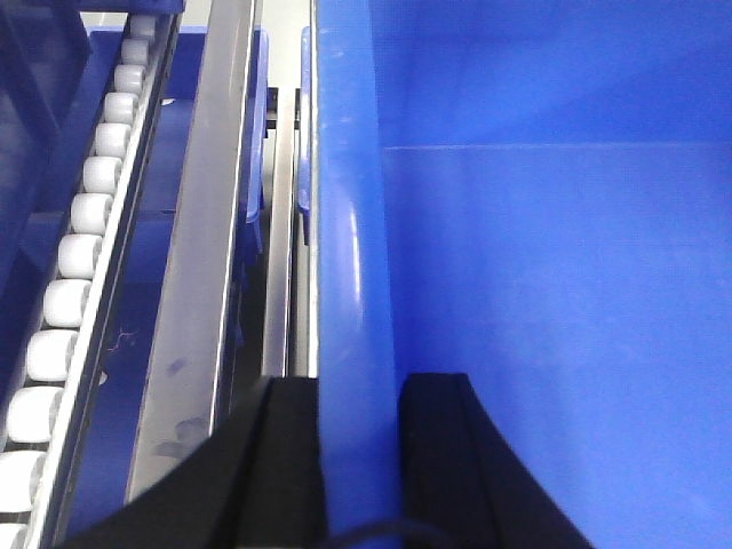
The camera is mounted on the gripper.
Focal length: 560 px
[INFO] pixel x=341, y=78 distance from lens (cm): 14.1
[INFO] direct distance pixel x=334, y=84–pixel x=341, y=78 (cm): 0.3
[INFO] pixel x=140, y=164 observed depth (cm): 45.4
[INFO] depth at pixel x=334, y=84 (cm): 13.9
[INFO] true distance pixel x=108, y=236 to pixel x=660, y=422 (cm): 35.6
